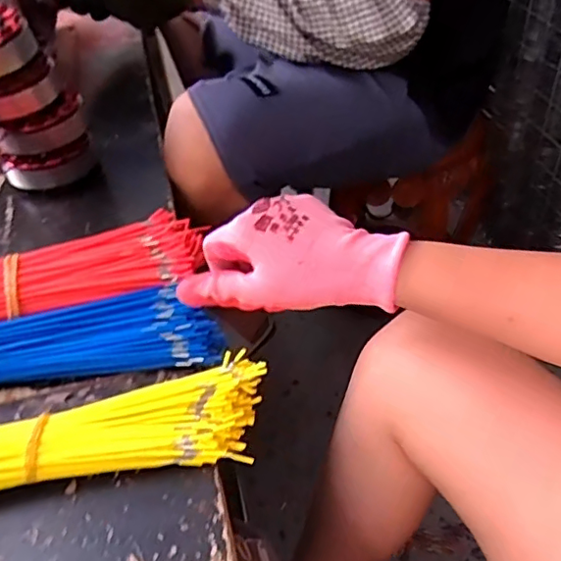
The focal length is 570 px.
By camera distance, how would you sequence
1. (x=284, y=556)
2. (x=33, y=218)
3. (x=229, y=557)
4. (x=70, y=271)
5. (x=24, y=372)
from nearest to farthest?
(x=229, y=557) → (x=24, y=372) → (x=70, y=271) → (x=33, y=218) → (x=284, y=556)

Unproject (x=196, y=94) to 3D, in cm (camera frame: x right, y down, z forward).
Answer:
(-8.0, -18.3, 59.4)

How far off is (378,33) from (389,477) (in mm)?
488

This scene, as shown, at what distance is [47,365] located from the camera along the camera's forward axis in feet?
1.409

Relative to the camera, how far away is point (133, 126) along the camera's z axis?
684mm

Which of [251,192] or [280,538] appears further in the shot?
[280,538]

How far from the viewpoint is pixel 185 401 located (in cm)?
38.3

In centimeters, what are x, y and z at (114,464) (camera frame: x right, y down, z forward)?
(-10.3, 11.7, 36.4)

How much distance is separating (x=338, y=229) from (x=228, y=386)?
0.427 ft

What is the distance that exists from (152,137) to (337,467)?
0.428 meters

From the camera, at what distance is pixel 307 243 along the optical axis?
14.33 inches

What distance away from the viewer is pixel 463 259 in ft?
1.145

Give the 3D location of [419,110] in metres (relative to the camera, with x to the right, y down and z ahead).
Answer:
(0.187, -0.225, 0.757)

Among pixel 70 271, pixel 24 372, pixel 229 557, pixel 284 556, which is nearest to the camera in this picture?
pixel 229 557

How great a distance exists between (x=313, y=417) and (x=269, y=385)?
0.106 metres

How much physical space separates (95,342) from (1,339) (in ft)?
0.216

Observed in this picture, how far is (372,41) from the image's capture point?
664 mm

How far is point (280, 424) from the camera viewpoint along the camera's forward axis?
3.409 feet

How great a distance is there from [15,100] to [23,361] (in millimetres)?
248

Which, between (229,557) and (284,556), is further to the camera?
(284,556)

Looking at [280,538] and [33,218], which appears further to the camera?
[280,538]

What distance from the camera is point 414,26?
65.1 centimetres

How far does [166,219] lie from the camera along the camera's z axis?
529mm
